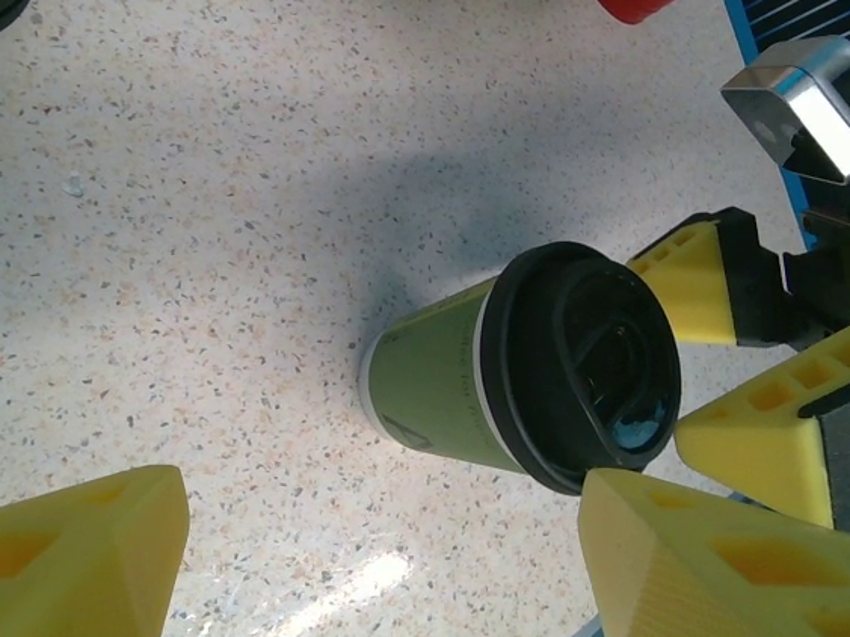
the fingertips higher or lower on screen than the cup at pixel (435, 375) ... lower
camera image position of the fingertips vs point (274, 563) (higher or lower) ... higher
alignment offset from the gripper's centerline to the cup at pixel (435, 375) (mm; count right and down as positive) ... +19, +56
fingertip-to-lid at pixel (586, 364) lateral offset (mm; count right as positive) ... +67
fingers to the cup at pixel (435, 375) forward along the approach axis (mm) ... 110
